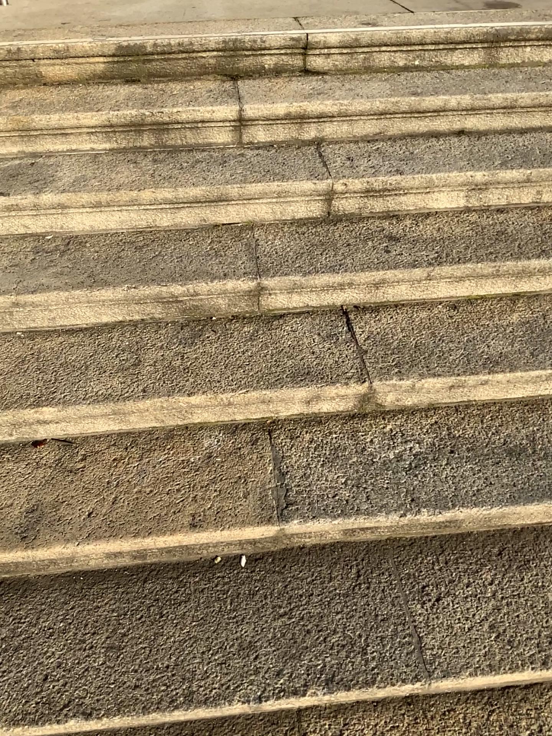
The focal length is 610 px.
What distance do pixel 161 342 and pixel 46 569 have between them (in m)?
0.64

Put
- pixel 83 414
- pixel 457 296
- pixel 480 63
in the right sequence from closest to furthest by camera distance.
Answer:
1. pixel 83 414
2. pixel 457 296
3. pixel 480 63

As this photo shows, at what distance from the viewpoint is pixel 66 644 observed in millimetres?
1279

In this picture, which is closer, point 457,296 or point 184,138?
point 457,296

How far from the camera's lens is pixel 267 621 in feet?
4.30

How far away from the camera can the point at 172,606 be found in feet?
4.42

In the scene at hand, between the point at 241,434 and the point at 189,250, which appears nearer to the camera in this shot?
the point at 241,434

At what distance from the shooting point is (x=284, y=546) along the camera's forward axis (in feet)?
4.75

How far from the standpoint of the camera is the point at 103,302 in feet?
5.46

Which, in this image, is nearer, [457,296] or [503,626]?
[503,626]

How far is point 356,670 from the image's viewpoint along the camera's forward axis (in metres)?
1.23

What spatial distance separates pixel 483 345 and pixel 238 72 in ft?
4.33

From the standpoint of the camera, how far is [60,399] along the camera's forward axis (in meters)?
1.49

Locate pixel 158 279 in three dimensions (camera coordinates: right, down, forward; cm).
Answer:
(-32, -22, 167)

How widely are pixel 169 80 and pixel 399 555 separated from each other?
1.78 meters

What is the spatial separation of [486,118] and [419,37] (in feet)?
1.35

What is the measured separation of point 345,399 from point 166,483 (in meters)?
0.49

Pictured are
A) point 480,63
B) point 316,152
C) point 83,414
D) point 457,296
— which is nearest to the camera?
point 83,414

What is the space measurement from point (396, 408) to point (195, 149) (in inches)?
43.0

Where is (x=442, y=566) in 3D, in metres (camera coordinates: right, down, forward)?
(0.39, 0.48, 1.41)

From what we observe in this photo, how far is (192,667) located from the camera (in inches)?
48.5

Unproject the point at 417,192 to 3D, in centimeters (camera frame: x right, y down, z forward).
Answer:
(45, -53, 194)

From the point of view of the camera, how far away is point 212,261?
1.73 metres
